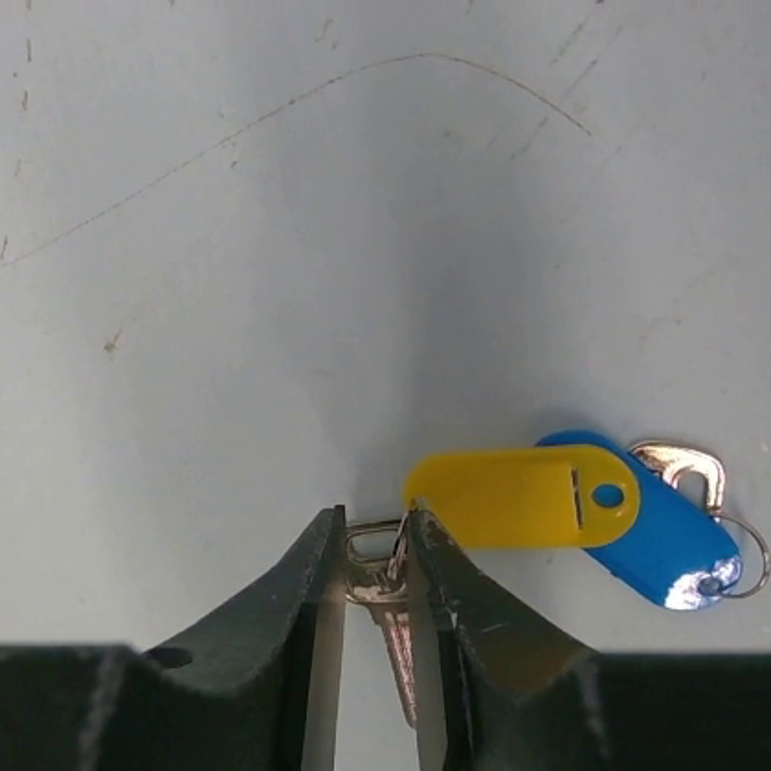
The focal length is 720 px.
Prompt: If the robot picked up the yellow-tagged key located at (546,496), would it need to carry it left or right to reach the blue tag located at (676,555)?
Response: right

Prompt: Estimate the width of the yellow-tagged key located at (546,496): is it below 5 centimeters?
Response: yep

